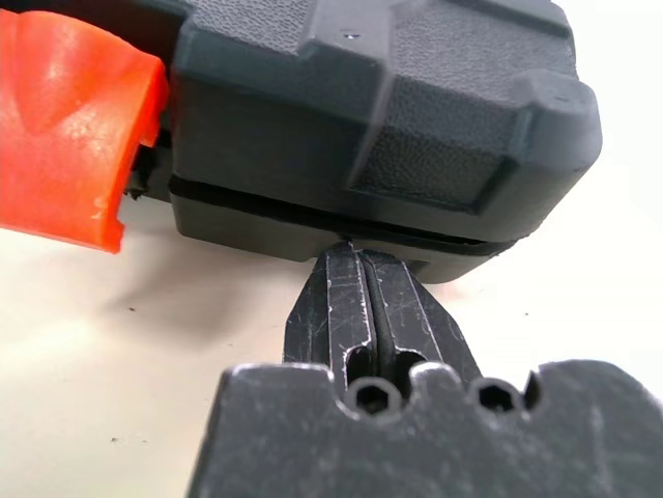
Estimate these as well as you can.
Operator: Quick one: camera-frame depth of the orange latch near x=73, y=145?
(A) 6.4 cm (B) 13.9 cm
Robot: A
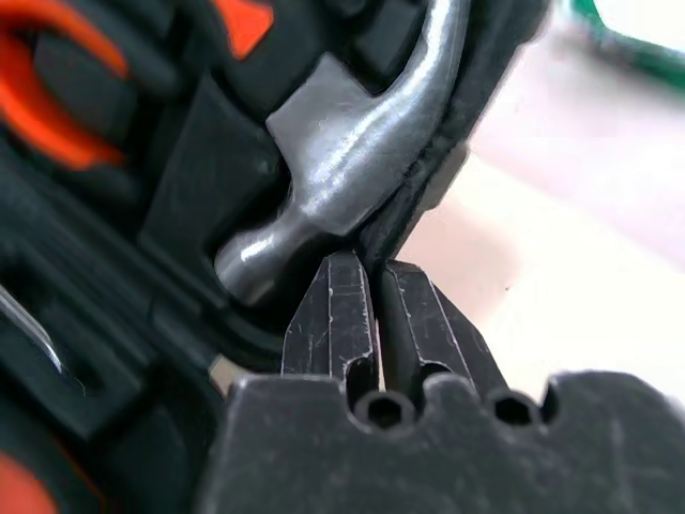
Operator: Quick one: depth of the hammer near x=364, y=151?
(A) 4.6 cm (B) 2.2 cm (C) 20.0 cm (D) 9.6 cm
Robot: D
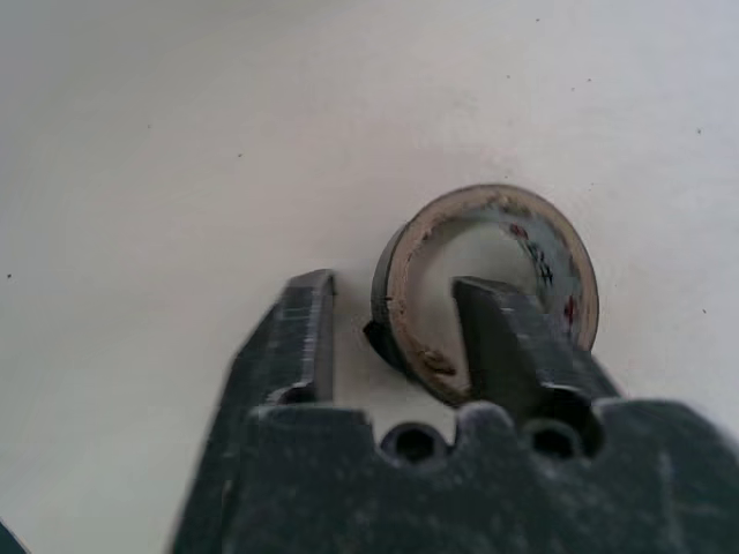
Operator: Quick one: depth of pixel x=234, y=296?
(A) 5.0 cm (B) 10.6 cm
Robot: B
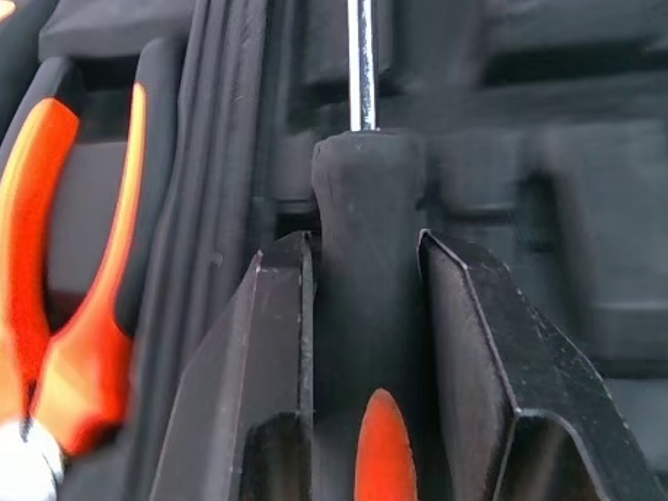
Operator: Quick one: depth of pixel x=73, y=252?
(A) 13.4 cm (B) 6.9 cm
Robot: A
